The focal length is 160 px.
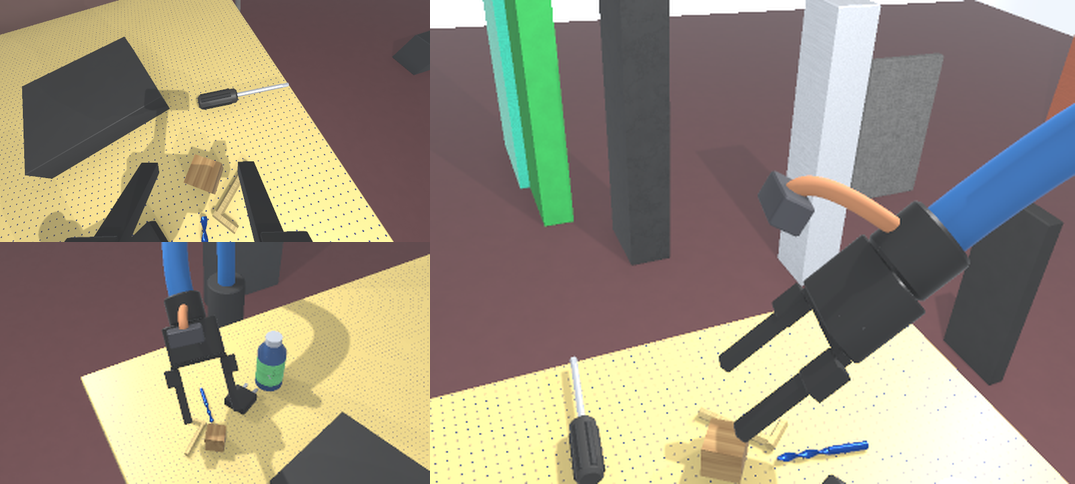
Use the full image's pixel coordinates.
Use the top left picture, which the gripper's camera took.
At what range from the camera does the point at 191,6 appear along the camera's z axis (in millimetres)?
395

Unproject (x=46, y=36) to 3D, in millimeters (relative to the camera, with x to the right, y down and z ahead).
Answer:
(-427, -214, 409)

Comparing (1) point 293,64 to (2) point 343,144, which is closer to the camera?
(2) point 343,144

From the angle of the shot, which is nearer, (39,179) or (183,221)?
(183,221)

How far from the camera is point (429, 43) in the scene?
1.10 meters

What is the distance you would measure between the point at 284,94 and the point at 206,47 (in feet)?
0.58

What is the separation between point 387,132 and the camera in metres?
1.06

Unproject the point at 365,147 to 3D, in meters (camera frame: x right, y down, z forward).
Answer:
(0.965, 0.171, 1.036)

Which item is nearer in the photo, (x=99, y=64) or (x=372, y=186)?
(x=99, y=64)

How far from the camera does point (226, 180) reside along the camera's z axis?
20.3 cm

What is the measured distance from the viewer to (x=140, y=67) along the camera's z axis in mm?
265

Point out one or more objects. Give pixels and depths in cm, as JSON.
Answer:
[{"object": "screwdriver", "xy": [229, 96], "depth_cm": 23.4}, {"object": "hex key", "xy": [224, 205], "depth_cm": 18.4}, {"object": "block", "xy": [204, 174], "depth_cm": 17.8}, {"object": "box", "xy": [86, 108], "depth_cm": 23.8}]

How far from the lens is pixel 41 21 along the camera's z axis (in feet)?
1.45

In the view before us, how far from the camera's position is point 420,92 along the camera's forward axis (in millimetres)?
1159

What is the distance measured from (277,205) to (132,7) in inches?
21.40

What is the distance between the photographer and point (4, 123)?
292 millimetres

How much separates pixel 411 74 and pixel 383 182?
3.057 ft

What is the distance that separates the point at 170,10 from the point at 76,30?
242 mm
